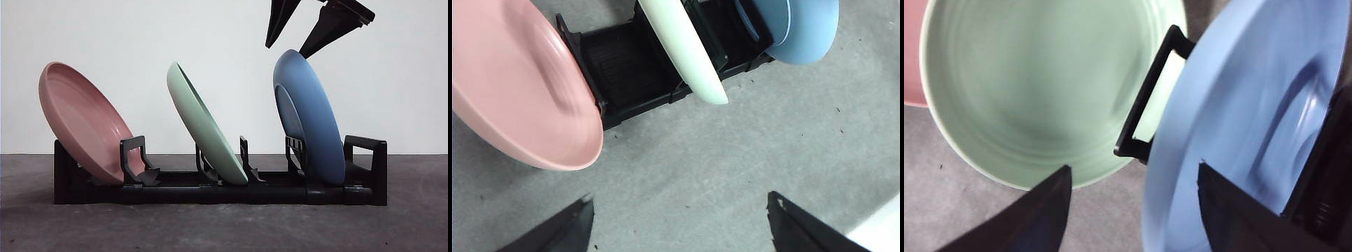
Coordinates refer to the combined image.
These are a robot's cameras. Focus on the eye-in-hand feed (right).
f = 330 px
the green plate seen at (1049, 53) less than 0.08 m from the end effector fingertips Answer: No
